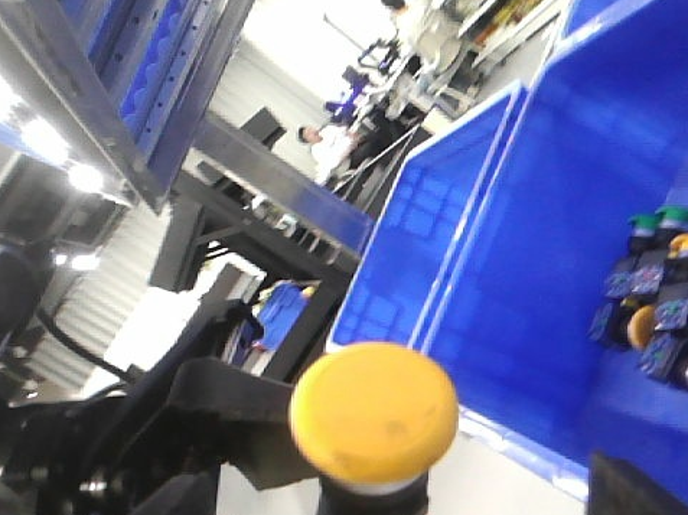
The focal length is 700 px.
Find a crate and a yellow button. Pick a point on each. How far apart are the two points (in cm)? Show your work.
Crate: at (423, 225), depth ≈ 113.2 cm
Yellow button: at (375, 411), depth ≈ 15.6 cm
Gap across the image ≈ 18.6 cm
Depth gap = 113.2 - 15.6 = 97.6 cm
Straight-line distance = √(gap across the image² + depth gap²) = √(18.6² + 97.6²) = 99.4 cm
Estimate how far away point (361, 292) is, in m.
1.120
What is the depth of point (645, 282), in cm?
59.1
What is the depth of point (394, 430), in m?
0.153
